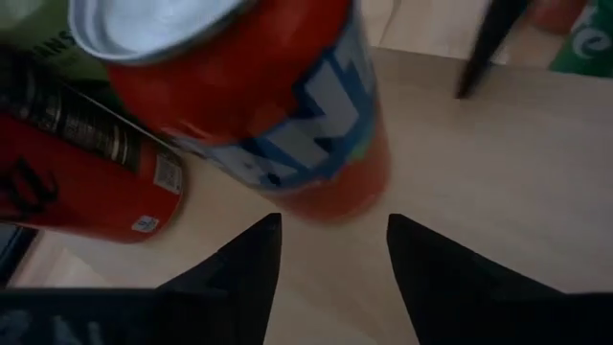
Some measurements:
With the least rotation, the arm should get the red can @ (92, 177) off the edge of the image. Should the camera yaw right or left?
Right.
Looking at the front of a transparency of this image, is the red can @ (92, 177) on the left or right of the green can @ (584, 57)?
Left.
Which side edge, right or left, would the green can @ (584, 57) leave the frame through if it took the shortest horizontal path out?
Right.
